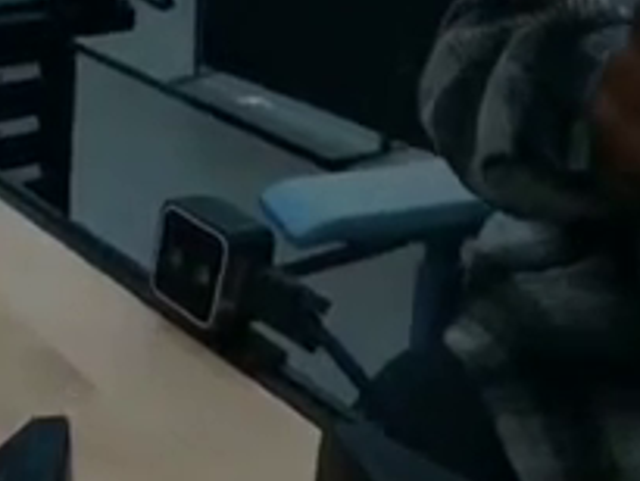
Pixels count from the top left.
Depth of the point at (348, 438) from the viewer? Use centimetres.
10.1 centimetres
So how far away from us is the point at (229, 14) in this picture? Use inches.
118.4 inches
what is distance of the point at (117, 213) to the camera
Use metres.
2.354 metres
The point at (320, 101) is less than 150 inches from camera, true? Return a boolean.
true
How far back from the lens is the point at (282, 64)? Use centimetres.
292.6 centimetres
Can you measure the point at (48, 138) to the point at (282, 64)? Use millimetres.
2115 millimetres
